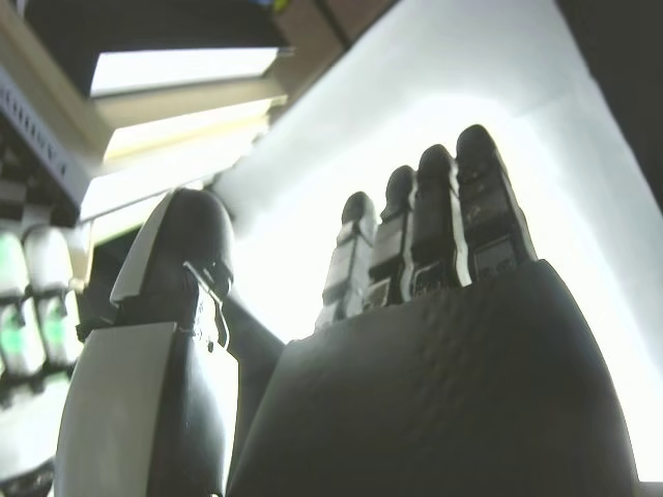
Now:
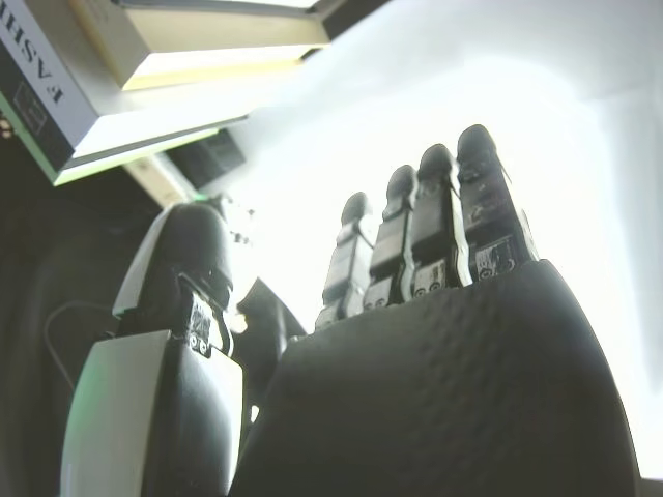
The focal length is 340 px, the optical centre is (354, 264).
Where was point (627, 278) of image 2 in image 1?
[605, 268]
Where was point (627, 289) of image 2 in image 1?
[609, 280]
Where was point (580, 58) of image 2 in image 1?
[506, 79]
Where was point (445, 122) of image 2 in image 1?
[404, 154]
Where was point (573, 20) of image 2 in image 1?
[492, 49]
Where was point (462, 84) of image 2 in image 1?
[411, 119]
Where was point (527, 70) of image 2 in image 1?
[464, 98]
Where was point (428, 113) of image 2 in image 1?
[388, 149]
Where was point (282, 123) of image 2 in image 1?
[264, 179]
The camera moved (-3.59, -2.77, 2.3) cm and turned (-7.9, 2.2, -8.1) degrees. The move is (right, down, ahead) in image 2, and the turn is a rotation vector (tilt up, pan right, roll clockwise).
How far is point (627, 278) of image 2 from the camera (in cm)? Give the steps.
In image 1: (605, 268)
Lens distortion: small
Corrected for the turn = (605, 268) rotated by (7.9, -2.2, 8.1) degrees = (586, 255)
Disparity in x = 586 - 627 = -41 px
Pixels from centre = 586 - 354 = 232 px
Depth = (focal length * move right - pixels from centre * move ahead) / disparity = (340 * (-3.59) - 232 * 2.3) / (-41) = (-1220.6 - 533.6) / (-41) = -1754.2 / (-41) = 42.8 cm
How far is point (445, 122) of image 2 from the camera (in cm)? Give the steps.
In image 1: (404, 154)
Lens distortion: small
Corrected for the turn = (404, 154) rotated by (7.9, -2.2, 8.1) degrees = (412, 108)
Disparity in x = 412 - 445 = -33 px
Pixels from centre = 412 - 354 = 58 px
Depth = (focal length * move right - pixels from centre * move ahead) / disparity = (340 * (-3.59) - 58 * 2.3) / (-33) = (-1220.6 - 133.4) / (-33) = -1354 / (-33) = 41.0 cm
